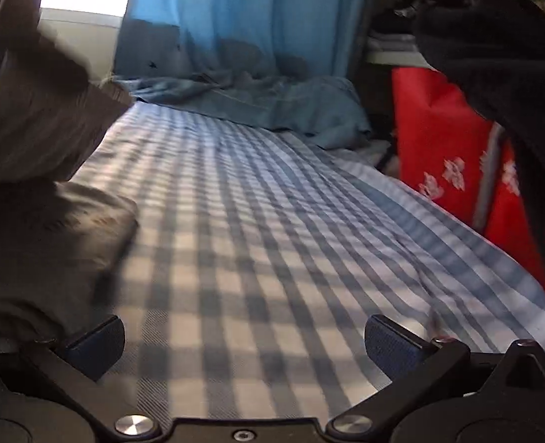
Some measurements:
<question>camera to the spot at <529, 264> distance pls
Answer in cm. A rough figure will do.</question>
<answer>36 centimeters</answer>
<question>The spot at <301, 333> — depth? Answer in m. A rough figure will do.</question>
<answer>0.21 meters</answer>
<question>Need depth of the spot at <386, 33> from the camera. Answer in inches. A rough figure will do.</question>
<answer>48 inches</answer>
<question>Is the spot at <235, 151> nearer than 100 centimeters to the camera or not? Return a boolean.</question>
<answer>True</answer>
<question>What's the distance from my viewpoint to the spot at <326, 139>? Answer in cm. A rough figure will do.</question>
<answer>97 centimeters</answer>
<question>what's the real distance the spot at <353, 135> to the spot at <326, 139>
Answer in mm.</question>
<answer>80 millimeters</answer>
